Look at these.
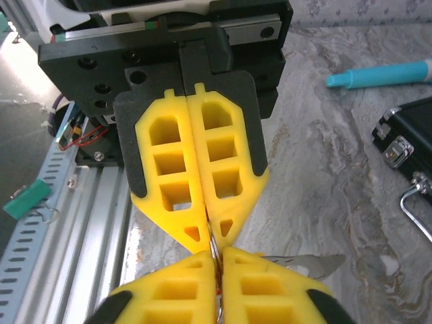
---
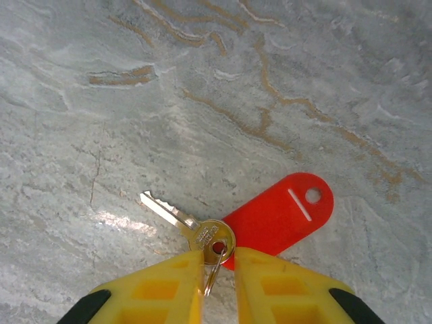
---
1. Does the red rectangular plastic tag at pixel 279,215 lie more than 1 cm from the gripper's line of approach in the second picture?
Yes
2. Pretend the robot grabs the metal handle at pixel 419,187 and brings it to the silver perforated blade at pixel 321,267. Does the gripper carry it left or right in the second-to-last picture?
left
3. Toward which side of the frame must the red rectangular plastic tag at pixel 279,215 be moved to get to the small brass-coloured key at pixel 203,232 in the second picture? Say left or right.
left
